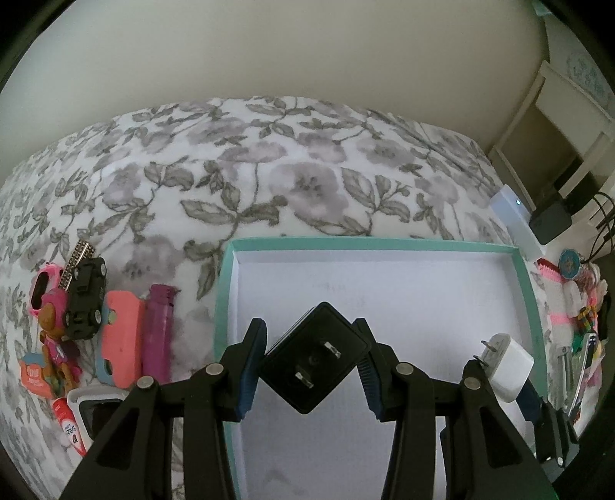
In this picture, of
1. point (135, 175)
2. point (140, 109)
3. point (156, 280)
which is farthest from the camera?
point (140, 109)

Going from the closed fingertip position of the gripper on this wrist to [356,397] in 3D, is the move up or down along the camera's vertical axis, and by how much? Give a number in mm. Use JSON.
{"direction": "down", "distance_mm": 55}

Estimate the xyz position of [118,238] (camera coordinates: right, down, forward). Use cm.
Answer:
(-17.6, -2.4, 16.9)

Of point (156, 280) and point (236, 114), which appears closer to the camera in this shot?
point (156, 280)

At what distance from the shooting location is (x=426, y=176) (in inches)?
9.81

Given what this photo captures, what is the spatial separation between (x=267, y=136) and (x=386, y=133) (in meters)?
0.166

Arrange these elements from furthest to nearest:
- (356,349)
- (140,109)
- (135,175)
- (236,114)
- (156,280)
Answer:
(140,109) > (236,114) > (135,175) > (156,280) > (356,349)

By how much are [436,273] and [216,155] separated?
0.251 m

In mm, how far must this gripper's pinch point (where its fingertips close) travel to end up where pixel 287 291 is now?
42

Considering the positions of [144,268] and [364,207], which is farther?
[364,207]

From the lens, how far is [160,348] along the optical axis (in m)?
0.132

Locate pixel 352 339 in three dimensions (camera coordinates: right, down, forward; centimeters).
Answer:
(1.9, 3.1, 9.4)

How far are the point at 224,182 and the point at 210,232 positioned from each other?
2.20 inches

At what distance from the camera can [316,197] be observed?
0.208 m

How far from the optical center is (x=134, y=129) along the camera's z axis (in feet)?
0.807

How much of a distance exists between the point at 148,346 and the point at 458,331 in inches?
9.57

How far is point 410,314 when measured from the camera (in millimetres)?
170

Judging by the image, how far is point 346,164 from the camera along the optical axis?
237mm

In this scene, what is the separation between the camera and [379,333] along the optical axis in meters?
0.161

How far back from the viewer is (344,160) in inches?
9.41

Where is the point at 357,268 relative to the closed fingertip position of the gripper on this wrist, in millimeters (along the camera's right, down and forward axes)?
(40, -31, 50)

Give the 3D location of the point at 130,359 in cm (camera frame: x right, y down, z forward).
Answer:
(-11.8, 6.4, 11.7)

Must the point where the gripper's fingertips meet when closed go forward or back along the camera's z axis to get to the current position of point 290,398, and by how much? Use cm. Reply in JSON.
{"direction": "back", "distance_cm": 4.3}

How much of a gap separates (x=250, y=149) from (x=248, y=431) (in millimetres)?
259

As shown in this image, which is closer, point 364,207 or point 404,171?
point 364,207

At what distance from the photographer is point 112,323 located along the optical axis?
12.3cm

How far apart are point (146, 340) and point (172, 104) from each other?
369mm
